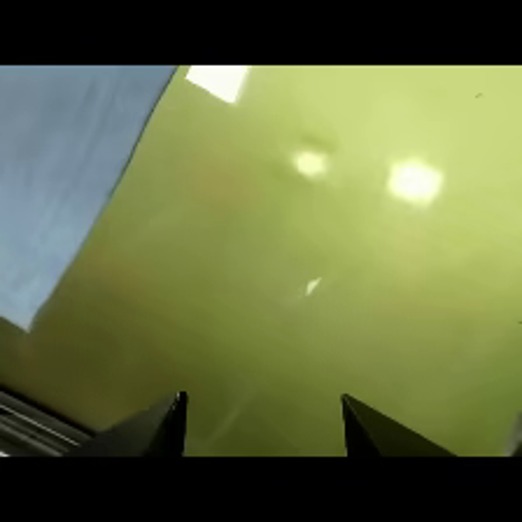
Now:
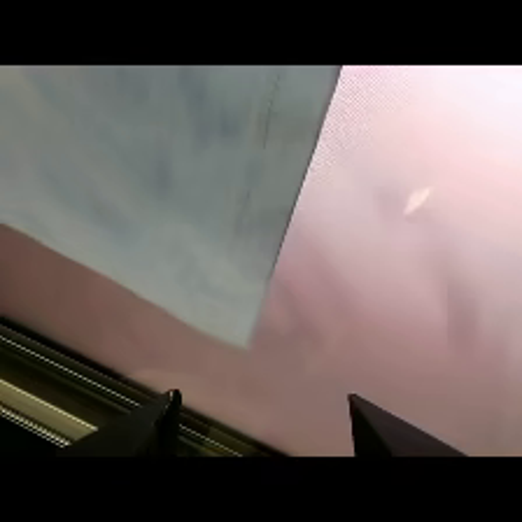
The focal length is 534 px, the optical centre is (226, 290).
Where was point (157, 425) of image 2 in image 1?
on the gripper
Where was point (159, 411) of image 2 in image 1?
on the gripper
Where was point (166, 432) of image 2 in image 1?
on the gripper
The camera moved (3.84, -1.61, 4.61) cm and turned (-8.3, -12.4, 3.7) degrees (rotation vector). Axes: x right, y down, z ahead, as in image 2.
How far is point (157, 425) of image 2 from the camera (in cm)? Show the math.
Match in image 1: it moves with the camera, so can't triangulate
Depth by eye ≈ 16.6 cm
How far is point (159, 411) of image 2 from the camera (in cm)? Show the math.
Match in image 1: it moves with the camera, so can't triangulate
Depth by eye ≈ 17.1 cm
